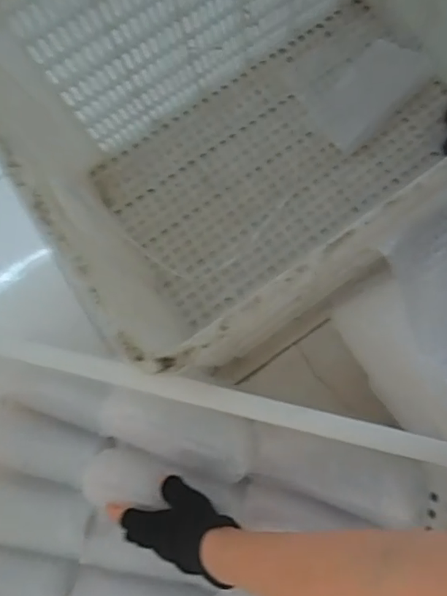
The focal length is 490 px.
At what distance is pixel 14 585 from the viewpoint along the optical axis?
0.644m

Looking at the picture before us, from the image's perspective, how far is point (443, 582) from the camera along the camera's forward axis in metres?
0.285

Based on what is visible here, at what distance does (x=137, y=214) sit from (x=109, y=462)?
0.370 metres

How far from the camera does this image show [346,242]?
14.91 inches

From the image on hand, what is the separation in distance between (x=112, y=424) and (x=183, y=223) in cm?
31.8

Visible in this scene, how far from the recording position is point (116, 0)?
0.549 meters

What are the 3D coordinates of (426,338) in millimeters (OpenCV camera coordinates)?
(167, 30, 389)

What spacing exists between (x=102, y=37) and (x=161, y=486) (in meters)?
0.533

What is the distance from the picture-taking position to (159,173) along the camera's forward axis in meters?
0.793

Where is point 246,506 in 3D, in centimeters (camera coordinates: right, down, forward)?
(2.9, 22.5, 56.0)

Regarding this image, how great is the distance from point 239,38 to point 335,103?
0.184m

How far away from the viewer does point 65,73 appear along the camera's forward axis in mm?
603

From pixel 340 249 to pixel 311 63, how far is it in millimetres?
536

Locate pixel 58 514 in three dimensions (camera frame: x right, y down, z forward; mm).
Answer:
(-204, 268, 661)

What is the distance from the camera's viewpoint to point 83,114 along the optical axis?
2.243ft

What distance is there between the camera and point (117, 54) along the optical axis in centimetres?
62.2

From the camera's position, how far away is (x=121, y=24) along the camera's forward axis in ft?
1.917
